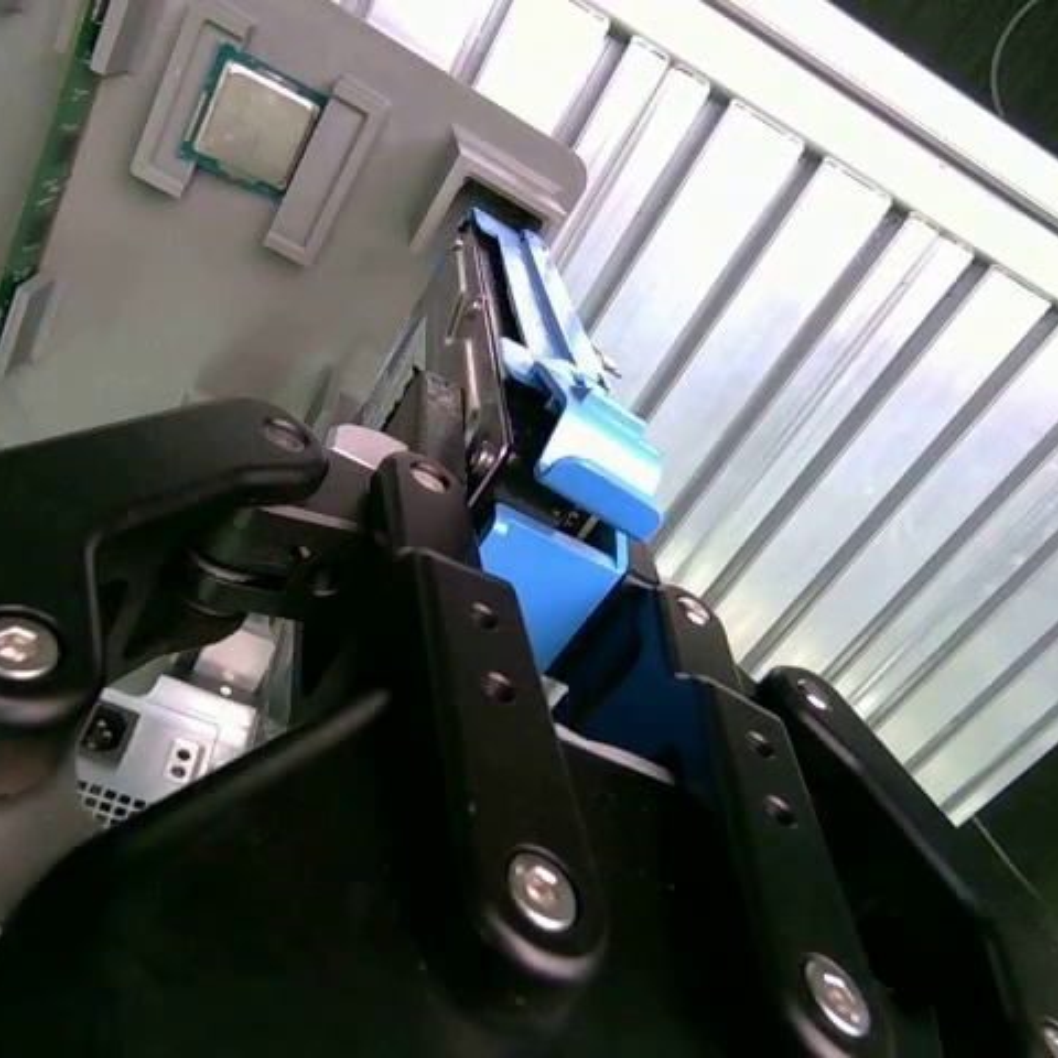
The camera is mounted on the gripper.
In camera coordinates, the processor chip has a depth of 278 mm.
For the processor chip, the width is 34 mm.
